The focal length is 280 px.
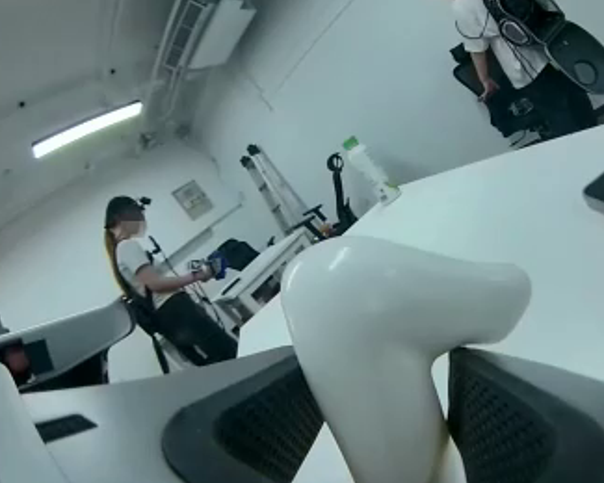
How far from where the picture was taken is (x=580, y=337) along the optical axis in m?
0.110

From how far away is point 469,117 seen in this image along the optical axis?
2.031 meters

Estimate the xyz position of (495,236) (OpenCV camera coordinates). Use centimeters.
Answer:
(20.7, -0.1, 25.5)

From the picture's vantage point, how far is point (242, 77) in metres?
3.347

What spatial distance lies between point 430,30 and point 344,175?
1.879 metres

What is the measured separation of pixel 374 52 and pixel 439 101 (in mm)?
788

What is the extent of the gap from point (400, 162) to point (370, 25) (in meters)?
1.427

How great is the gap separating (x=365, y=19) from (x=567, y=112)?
6.515ft

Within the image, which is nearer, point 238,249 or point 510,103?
point 510,103

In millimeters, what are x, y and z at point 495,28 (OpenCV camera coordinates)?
(949, -1131, 970)

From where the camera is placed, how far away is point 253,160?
3806 mm

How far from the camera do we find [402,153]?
266.7 cm

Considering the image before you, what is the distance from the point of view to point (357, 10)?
2.062 metres

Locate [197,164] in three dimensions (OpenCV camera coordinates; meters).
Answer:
(-1.706, -1.189, 4.491)

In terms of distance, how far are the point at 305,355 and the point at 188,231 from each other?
4459 mm

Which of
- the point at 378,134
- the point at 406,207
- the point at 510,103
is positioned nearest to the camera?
the point at 406,207

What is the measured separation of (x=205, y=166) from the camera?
4554 mm

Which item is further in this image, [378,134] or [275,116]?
[275,116]

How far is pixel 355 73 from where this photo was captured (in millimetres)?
2451

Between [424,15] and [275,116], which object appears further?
[275,116]

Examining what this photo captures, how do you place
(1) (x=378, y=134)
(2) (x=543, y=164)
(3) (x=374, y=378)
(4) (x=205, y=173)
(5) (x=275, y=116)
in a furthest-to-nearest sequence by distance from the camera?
(4) (x=205, y=173), (5) (x=275, y=116), (1) (x=378, y=134), (2) (x=543, y=164), (3) (x=374, y=378)

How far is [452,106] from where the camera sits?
2073mm

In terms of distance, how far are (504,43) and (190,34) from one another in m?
2.775
